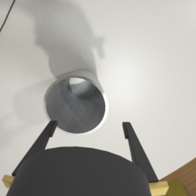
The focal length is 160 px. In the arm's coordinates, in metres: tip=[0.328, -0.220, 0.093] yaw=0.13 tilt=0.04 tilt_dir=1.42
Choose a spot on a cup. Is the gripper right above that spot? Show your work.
Cup: at (76, 103)
Where the gripper would land: (93, 86)
Gap right in the picture ≈ -0.027 m
Gap up in the picture ≈ -0.021 m
Picture right, in the arm's axes = (cos(yaw), sin(yaw)) = (cos(0.13), sin(0.13)) = (0.992, 0.130)
Picture up, in the arm's axes = (-sin(yaw), cos(yaw)) = (-0.130, 0.992)
Move = gap right × picture right + gap up × picture up = -0.027 × (0.992, 0.130) + (-0.021) × (-0.130, 0.992) = (-0.024, -0.024) m
Target = tip + move = (0.328, -0.220) + (-0.024, -0.024) = (0.304, -0.244) m
Distance to move = √((-0.024)² + (-0.024)²) = 0.034 m
Lined up (within 0.02 m)? 0.034 ≥ 0.02, so no
